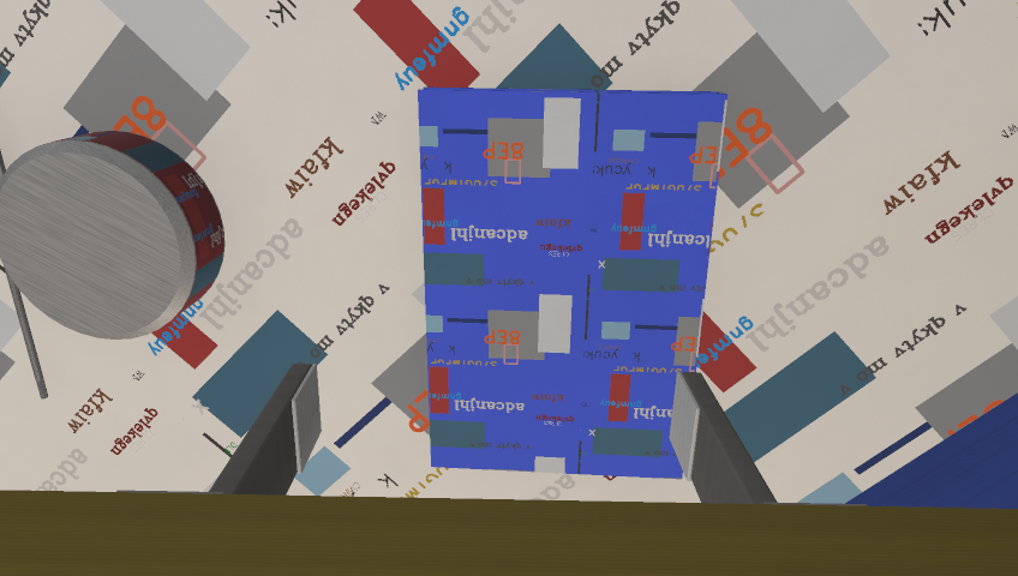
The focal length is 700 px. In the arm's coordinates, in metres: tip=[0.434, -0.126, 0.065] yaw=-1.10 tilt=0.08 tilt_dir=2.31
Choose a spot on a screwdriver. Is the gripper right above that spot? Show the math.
Screwdriver: at (25, 323)
Where the gripper would land: (530, 207)
Error right in the picture ~ -0.234 m
Error up in the picture ~ -0.067 m
Picture right, in the arm's axes = (cos(yaw), sin(yaw)) = (cos(-1.10), sin(-1.10)) = (0.454, -0.891)
Picture up, in the arm's axes = (-sin(yaw), cos(yaw)) = (0.891, 0.454)
Move = error right * picture right + error up * picture up = -0.234 * (0.454, -0.891) + (-0.067) * (0.891, 0.454) = (-0.166, 0.178) m
Target = tip + move = (0.434, -0.126) + (-0.166, 0.178) = (0.268, 0.052) m
Distance to move = sqrt((-0.166)**2 + 0.178**2) = 0.243 m
Lined up (within 0.02 m)? 0.243 >= 0.02, so no
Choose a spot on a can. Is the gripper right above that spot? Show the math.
Can: at (109, 233)
Where the gripper would land: (530, 207)
Error right in the picture ~ -0.167 m
Error up in the picture ~ -0.013 m
Picture right, in the arm's axes = (cos(yaw), sin(yaw)) = (cos(-1.10), sin(-1.10)) = (0.454, -0.891)
Picture up, in the arm's axes = (-sin(yaw), cos(yaw)) = (0.891, 0.454)
Move = error right * picture right + error up * picture up = -0.167 * (0.454, -0.891) + (-0.013) * (0.891, 0.454) = (-0.087, 0.143) m
Target = tip + move = (0.434, -0.126) + (-0.087, 0.143) = (0.347, 0.017) m
Distance to move = sqrt((-0.087)**2 + 0.143**2) = 0.167 m
Lined up (within 0.02 m)? 0.167 >= 0.02, so no
